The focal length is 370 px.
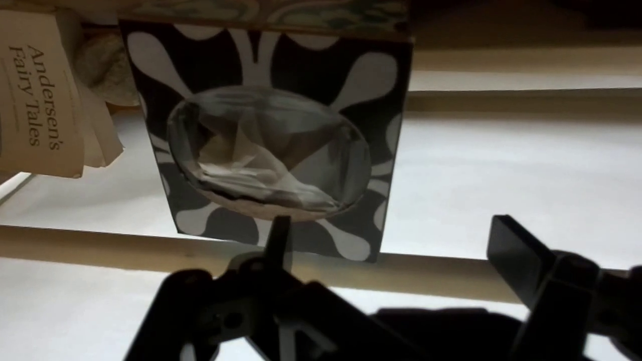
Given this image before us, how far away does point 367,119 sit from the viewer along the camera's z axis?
140 mm

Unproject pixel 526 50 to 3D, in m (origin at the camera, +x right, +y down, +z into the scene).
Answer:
(0.239, -0.155, 0.432)

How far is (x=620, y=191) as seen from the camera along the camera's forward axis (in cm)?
28.1

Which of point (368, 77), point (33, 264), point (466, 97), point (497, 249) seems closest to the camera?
point (368, 77)

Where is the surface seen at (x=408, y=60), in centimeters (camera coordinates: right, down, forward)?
(2.9, -4.1, 12.5)

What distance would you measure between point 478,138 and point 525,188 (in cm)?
6.4

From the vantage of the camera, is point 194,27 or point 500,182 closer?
point 194,27

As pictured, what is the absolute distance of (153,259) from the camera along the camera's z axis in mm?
238

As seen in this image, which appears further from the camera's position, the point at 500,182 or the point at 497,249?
the point at 500,182

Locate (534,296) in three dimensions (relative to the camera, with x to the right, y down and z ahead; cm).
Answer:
(7.4, 4.0, 12.8)

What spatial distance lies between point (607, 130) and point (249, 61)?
1.081ft

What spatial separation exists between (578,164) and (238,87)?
11.40 inches

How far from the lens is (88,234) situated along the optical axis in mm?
266

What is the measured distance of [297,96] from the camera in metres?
0.140

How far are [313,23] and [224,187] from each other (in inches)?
3.31

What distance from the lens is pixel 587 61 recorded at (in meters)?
0.427

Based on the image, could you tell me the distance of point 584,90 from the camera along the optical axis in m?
0.366

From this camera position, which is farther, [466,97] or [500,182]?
[466,97]

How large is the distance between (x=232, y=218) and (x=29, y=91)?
0.231 metres

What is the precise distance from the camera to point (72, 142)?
0.983 ft

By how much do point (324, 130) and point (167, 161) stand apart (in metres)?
0.078

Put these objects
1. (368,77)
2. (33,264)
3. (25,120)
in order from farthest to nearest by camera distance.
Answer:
(25,120) > (33,264) > (368,77)

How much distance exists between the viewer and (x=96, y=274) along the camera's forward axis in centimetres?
24.9
